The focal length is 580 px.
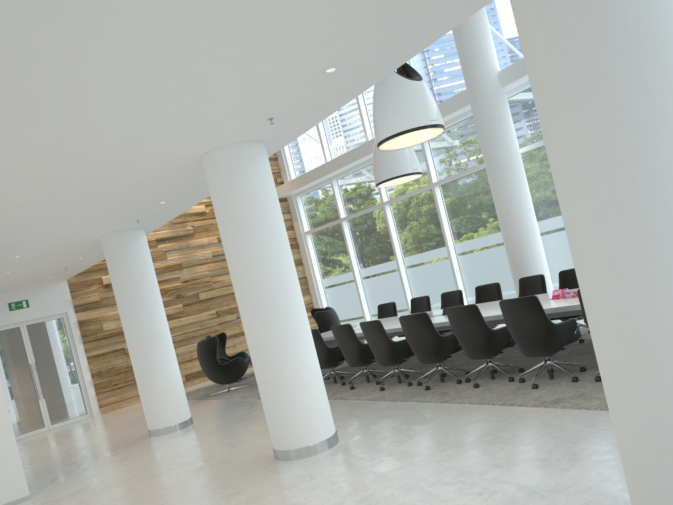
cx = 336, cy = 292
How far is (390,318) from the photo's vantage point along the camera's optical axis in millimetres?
10384

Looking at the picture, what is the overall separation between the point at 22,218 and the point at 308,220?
10282 mm

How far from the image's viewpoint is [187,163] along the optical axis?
5898mm

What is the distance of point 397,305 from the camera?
47.4 ft

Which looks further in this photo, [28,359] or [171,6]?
[28,359]

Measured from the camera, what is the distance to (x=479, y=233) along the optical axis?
12.2 metres

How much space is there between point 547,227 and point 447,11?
7.90 m

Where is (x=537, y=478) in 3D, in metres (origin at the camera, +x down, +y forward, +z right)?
(1.21, 3.81, 1.31)

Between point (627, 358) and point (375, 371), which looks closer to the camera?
point (627, 358)

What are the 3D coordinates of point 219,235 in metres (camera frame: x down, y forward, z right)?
(-1.50, 15.15, -3.05)

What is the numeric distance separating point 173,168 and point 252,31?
9.20ft

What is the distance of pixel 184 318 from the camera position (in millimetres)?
14326

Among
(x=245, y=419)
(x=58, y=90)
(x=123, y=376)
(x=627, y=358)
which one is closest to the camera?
(x=627, y=358)

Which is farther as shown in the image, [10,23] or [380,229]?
[380,229]

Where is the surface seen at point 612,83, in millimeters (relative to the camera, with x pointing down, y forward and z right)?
(-871, 2421, 1145)

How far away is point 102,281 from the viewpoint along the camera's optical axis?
13.4 metres

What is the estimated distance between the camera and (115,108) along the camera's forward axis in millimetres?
4041

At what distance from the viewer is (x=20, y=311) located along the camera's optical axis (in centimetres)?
1238

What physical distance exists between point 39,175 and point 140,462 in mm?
3751

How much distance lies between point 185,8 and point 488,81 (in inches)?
336

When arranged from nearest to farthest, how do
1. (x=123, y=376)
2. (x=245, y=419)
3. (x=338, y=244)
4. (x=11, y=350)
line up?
(x=245, y=419) → (x=11, y=350) → (x=123, y=376) → (x=338, y=244)

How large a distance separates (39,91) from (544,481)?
156 inches

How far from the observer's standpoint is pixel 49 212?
649 centimetres
